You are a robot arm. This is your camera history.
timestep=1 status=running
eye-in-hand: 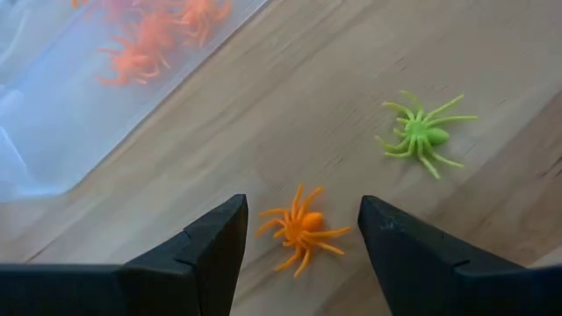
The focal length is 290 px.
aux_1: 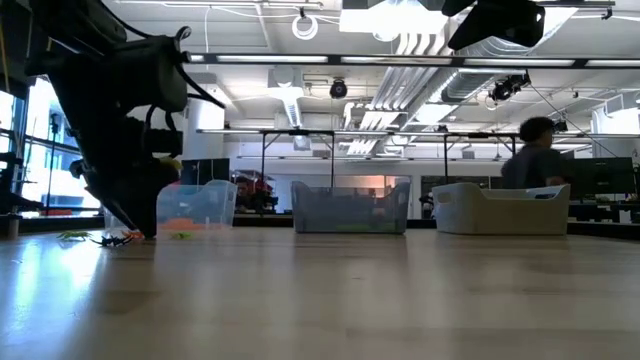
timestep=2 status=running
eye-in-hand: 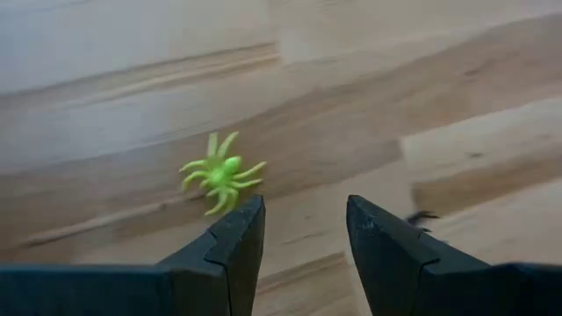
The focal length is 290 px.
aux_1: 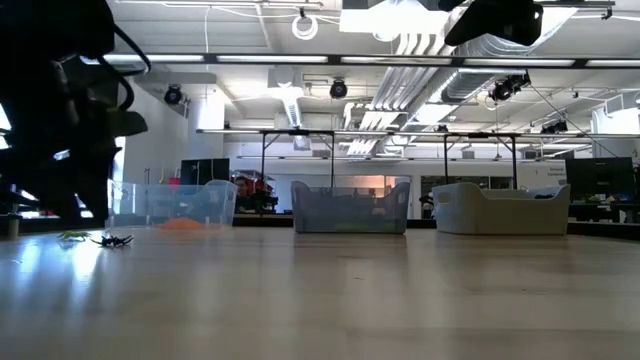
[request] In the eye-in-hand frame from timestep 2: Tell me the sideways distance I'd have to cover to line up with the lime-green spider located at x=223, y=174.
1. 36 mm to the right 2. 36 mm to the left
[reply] 2
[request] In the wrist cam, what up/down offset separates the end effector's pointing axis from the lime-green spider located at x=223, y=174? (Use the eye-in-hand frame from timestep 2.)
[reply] 8 mm up
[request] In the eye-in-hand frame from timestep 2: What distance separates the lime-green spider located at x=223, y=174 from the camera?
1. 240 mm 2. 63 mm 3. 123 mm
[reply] 3
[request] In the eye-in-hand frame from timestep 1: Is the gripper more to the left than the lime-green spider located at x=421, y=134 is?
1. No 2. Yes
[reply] 2
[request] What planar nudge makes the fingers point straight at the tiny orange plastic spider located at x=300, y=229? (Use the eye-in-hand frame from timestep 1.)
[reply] 3 mm to the left; 9 mm down
